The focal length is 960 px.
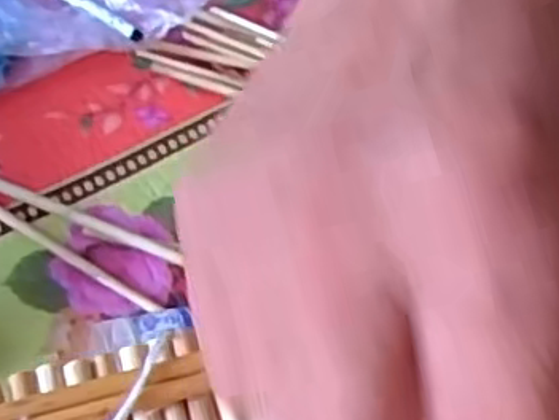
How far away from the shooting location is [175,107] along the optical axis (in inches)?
32.74

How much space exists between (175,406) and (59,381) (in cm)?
2.5

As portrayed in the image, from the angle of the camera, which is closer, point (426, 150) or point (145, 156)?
point (426, 150)

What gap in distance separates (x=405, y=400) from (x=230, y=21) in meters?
0.72

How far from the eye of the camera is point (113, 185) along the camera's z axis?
2.534 ft

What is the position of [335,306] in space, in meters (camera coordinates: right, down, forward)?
(0.008, 0.015, 0.148)

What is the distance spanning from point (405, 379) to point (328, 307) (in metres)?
0.02

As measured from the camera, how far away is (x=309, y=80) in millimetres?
163

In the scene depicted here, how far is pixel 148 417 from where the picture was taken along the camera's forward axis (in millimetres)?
206

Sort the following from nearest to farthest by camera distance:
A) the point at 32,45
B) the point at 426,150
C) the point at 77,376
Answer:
the point at 426,150
the point at 77,376
the point at 32,45

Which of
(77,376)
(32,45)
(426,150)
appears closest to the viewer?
(426,150)

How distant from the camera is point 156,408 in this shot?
8.13 inches

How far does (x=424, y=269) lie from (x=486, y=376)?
0.059 ft

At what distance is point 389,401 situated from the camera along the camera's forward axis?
0.15 meters

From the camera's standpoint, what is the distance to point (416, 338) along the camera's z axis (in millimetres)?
146

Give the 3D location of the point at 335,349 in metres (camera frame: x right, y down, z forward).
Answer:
(0.009, 0.021, 0.149)

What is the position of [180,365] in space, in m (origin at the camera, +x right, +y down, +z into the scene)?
(-0.021, 0.034, 0.208)

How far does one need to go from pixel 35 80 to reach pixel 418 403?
2.314 feet

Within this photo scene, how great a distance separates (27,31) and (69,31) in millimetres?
38

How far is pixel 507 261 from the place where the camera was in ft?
0.46

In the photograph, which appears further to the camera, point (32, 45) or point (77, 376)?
point (32, 45)

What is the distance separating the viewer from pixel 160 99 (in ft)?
2.73
